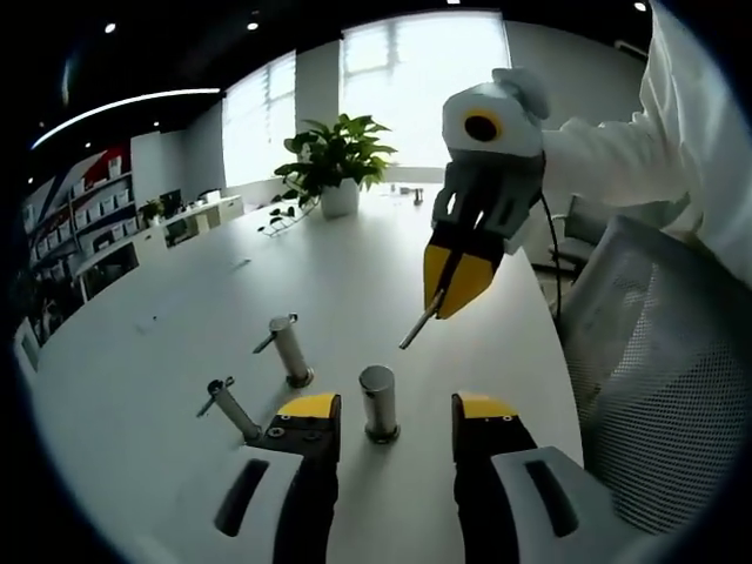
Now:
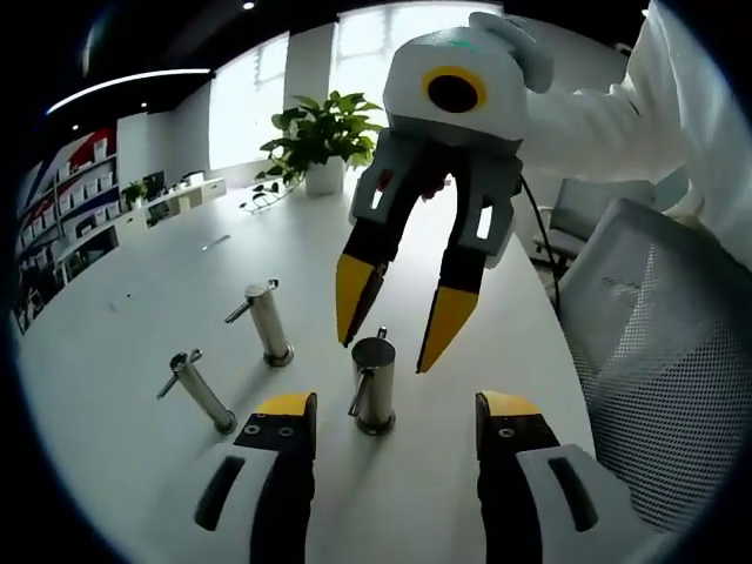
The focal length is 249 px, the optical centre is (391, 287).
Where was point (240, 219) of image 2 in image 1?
[259, 242]
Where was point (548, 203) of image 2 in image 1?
[561, 213]
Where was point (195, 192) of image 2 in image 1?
[213, 209]
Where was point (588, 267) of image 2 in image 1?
[590, 285]
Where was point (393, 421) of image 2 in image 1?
[398, 431]
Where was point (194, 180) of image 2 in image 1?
[211, 198]
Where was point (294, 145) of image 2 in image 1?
[307, 169]
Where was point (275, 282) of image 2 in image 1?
[295, 316]
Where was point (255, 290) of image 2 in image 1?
[278, 325]
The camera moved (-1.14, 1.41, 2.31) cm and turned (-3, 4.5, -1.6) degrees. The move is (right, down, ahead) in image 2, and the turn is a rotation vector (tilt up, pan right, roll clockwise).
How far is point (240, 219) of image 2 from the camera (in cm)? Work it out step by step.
Match in image 1: (259, 242)
Lens distortion: too large to triangulate
Depth ~ 53.8 cm
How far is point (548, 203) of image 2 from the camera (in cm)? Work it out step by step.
Match in image 1: (561, 213)
Lens distortion: too large to triangulate
Depth ~ 189.7 cm
